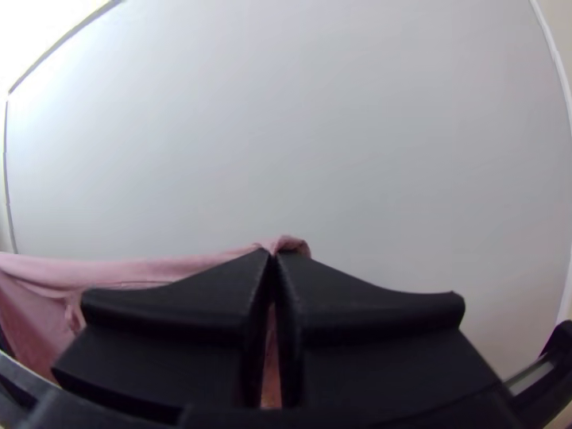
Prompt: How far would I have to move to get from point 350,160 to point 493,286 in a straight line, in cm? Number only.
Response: 40.9

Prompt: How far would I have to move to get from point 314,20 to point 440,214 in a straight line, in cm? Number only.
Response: 43.0

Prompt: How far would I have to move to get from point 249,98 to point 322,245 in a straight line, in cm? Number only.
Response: 30.0

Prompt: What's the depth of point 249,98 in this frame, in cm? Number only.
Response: 46.6

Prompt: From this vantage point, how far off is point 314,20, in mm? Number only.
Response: 418

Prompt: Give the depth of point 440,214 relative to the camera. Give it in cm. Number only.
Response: 43.4

